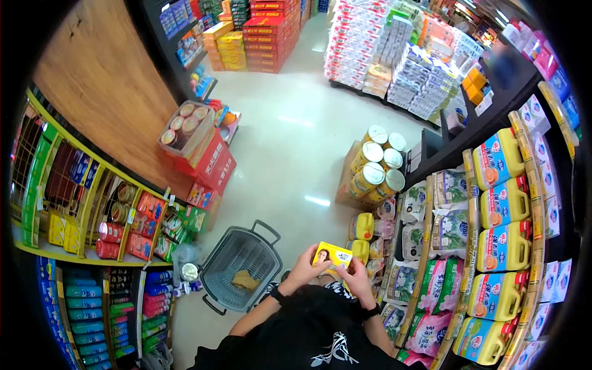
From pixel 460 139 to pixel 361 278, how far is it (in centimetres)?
75.2

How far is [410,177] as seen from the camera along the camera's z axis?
1011mm

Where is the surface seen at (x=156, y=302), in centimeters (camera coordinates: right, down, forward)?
(-102.2, 81.7, 88.0)

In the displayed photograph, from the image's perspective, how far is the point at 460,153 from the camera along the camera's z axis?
2.037 feet

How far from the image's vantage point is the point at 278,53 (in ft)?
5.66

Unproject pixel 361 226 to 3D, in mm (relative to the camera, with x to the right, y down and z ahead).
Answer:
(433, 266, 1250)

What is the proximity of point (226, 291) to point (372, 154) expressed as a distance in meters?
1.26

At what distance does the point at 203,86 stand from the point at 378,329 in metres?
1.45

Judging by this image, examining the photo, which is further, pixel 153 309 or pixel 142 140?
pixel 153 309

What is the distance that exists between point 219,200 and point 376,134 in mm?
1291

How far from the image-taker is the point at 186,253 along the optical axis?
3.900ft

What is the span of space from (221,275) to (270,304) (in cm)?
89.0

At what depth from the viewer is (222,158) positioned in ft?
4.27

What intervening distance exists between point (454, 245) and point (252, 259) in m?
1.21

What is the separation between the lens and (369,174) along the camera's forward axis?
1023 millimetres

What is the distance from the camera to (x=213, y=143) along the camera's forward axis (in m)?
1.12

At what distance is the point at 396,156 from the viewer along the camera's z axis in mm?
1106

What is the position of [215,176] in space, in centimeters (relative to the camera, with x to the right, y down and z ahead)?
(-60.0, -8.7, 128.2)

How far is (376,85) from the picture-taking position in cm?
163.6
